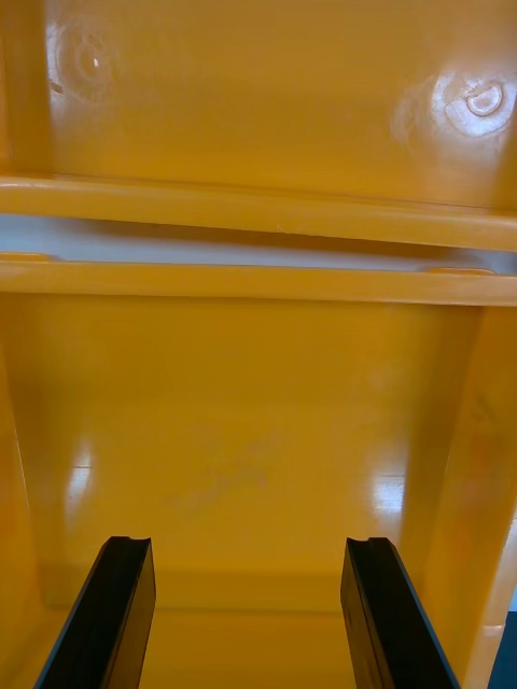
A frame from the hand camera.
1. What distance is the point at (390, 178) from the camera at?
about 0.237 meters
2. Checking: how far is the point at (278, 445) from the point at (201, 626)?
about 0.167 meters
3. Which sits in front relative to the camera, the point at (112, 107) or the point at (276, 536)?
the point at (112, 107)
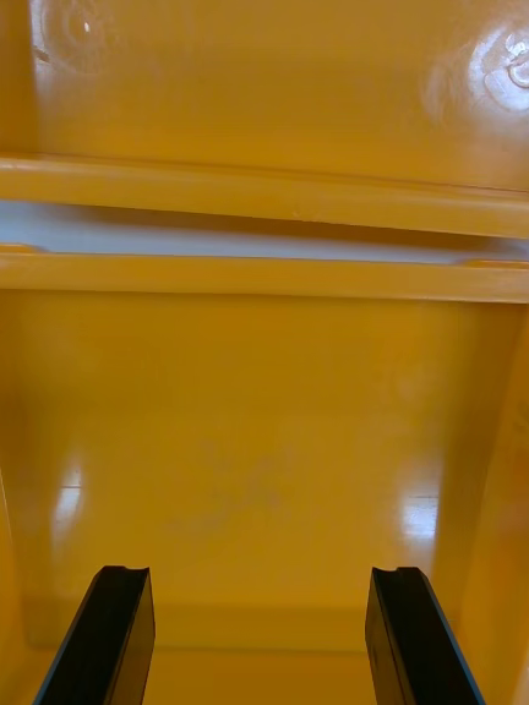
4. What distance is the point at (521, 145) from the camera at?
about 0.236 meters
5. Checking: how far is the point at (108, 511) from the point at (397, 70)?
about 0.293 meters
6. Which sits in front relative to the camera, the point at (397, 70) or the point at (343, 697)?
the point at (397, 70)
